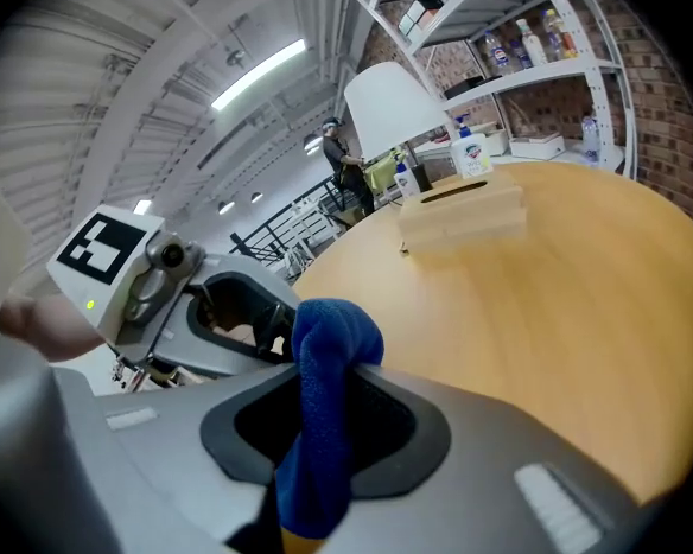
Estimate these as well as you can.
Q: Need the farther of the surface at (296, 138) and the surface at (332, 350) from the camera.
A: surface at (296, 138)
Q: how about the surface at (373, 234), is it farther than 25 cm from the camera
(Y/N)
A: Y
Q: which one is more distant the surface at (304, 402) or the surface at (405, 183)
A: surface at (405, 183)
